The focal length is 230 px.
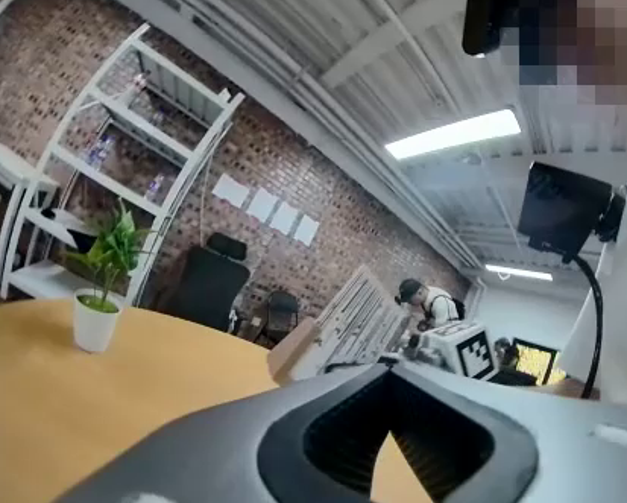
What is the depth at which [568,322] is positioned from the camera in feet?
7.227

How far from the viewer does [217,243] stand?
203.5cm

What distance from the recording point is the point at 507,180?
5.549ft

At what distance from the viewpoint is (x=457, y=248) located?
138.12 inches

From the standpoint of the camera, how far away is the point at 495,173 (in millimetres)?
1806

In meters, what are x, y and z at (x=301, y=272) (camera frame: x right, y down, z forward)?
(-0.145, 0.247, 2.737)

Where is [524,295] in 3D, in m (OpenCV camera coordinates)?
(3.889, 0.881, 3.066)

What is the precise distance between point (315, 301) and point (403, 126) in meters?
2.349

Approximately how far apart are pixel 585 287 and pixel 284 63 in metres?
5.378

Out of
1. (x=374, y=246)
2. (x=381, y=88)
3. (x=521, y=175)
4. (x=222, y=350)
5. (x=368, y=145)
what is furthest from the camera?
(x=374, y=246)

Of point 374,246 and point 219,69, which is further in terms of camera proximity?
point 374,246

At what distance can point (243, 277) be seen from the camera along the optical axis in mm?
2026

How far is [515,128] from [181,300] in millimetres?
2621

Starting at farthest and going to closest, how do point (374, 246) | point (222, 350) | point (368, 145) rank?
point (374, 246), point (368, 145), point (222, 350)

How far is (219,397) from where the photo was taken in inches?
19.44

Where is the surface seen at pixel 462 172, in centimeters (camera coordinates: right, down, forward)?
(170.1, -96.7, 222.4)

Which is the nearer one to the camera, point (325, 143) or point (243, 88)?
point (243, 88)

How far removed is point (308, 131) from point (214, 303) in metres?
2.021

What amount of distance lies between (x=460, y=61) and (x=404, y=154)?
0.963m

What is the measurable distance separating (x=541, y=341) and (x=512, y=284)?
1260 millimetres

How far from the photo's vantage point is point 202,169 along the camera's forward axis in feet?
7.102

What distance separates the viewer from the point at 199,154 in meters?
1.567

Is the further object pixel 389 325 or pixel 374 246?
pixel 374 246
